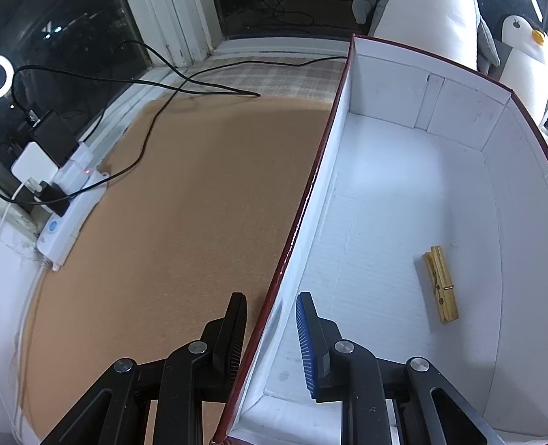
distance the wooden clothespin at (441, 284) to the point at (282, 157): 18.4 centimeters
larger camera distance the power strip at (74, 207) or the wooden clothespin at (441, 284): the power strip
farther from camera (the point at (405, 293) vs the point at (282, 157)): the point at (282, 157)
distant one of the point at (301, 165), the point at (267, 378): the point at (301, 165)
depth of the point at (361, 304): 16.2 centimeters
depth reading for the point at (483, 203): 19.2 centimeters
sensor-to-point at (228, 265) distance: 19.1 centimeters
